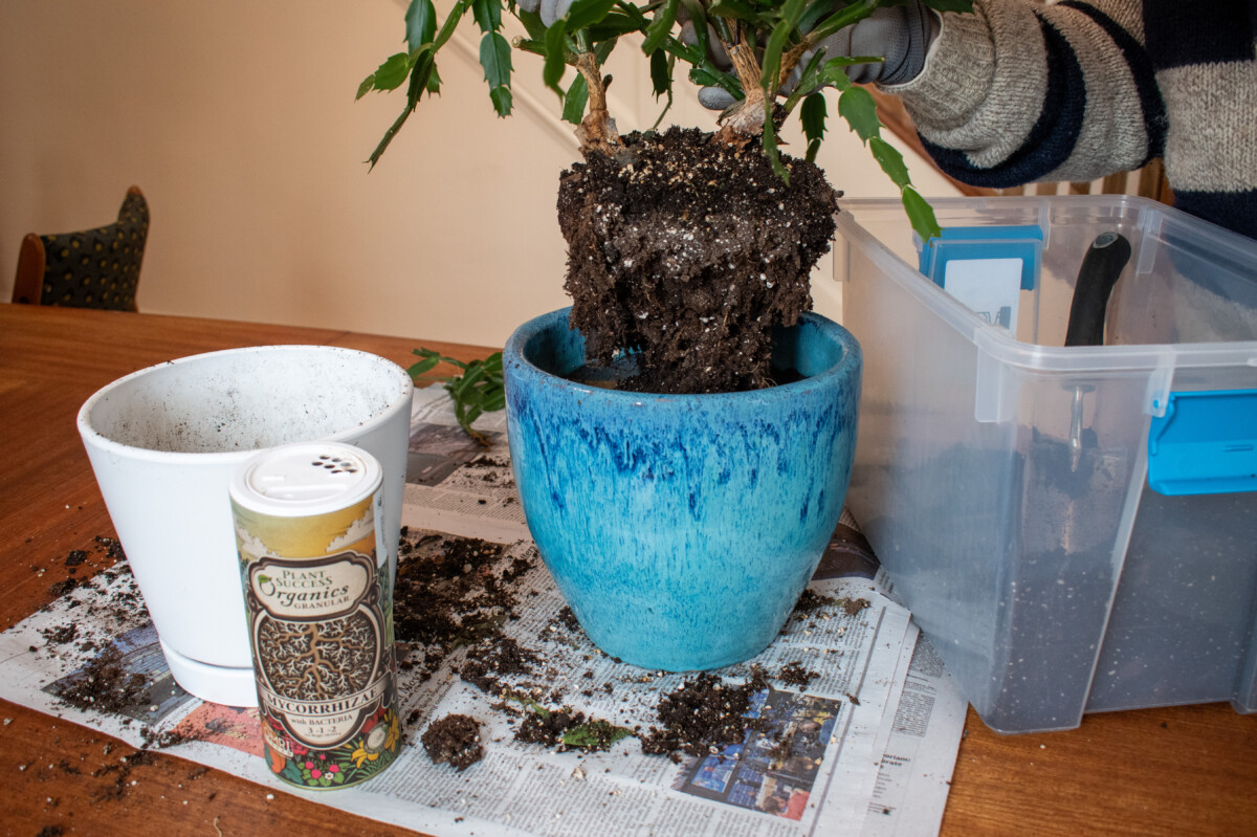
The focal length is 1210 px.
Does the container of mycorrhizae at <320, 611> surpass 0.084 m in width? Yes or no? no
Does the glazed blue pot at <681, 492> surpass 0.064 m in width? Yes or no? yes
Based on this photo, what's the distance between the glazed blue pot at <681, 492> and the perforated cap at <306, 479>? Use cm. around 17.3 cm
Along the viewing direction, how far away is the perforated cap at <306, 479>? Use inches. around 21.2 in
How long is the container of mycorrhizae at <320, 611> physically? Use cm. around 15.3 cm
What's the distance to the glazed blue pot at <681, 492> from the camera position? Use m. around 0.578 m
